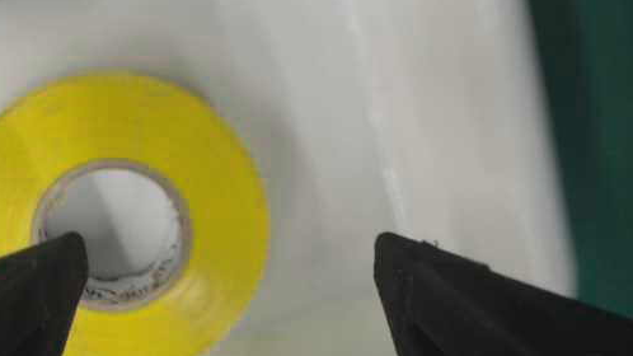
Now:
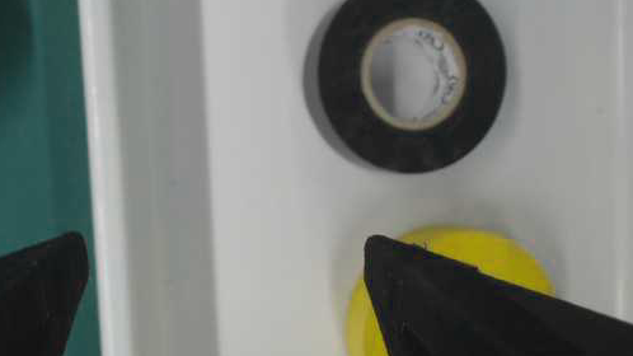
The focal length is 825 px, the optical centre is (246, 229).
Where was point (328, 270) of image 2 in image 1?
out of view
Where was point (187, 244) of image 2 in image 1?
out of view
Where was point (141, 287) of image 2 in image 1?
out of view
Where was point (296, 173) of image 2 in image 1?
out of view
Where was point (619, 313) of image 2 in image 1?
[384, 133]
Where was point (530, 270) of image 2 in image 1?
[190, 113]
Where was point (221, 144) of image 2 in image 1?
out of view
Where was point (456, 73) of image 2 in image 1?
out of view
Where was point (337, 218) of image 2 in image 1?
out of view
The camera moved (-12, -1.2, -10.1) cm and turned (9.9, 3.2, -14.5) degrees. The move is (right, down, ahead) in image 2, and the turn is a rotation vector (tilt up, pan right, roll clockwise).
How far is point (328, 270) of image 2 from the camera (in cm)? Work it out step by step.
Match in image 1: out of view, so can't triangulate
Estimated depth ≈ 29.4 cm
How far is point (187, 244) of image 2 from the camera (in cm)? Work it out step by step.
Match in image 1: out of view, so can't triangulate
Estimated depth ≈ 28.2 cm
